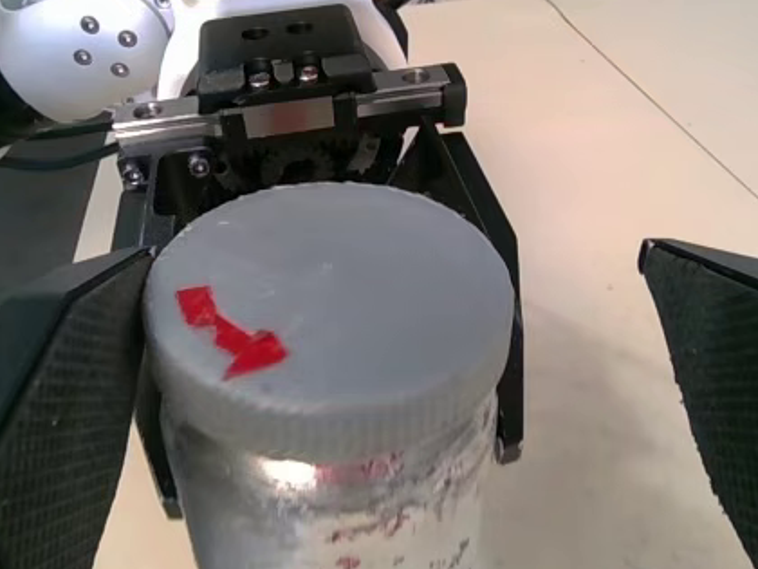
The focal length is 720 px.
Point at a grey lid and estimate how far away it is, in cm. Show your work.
Pixel: (383, 291)
Opposite edges: (147, 322), (511, 322)
Span in pixels = 511 - 147 = 364 px
True span ≈ 4.4 cm
Depth = focal length × true span / span in pixels = 720 × 4.4 / 364 = 8.7 cm
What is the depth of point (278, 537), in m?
0.09
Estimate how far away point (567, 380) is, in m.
0.32
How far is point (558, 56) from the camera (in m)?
0.60
